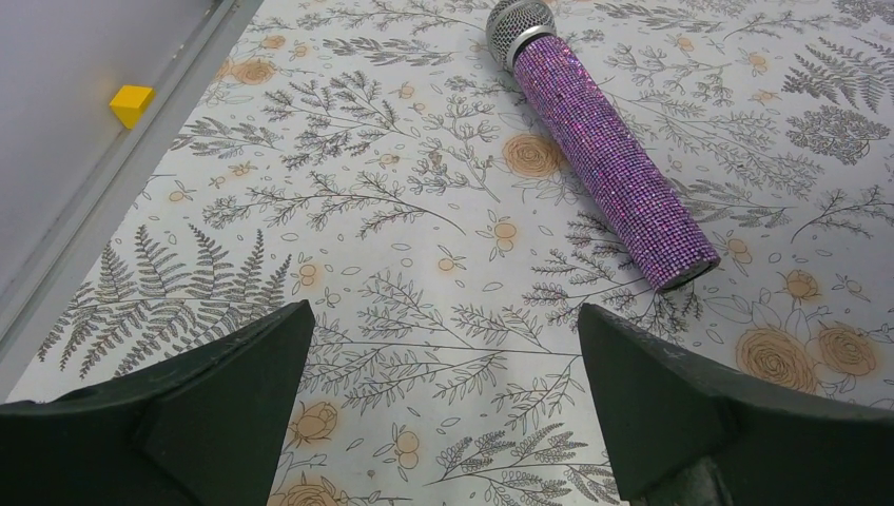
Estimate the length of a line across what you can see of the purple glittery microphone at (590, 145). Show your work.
Physical span: about 3.7 cm
Opposite edges: (569, 160), (623, 123)
Span in the image = sqrt((623 - 569)^2 + (160 - 123)^2) = 65 px
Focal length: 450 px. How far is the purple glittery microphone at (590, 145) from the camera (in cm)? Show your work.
Distance = focal length * physical span / span in the image = 450 * 3.7 / 65 = 25.6 cm
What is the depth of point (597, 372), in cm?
13.0
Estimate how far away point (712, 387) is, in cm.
8.0
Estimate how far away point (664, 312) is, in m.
0.25
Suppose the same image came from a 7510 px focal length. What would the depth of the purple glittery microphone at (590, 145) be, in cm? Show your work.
Distance = focal length * physical span / span in the image = 7510 * 3.7 / 65 = 427.5 cm
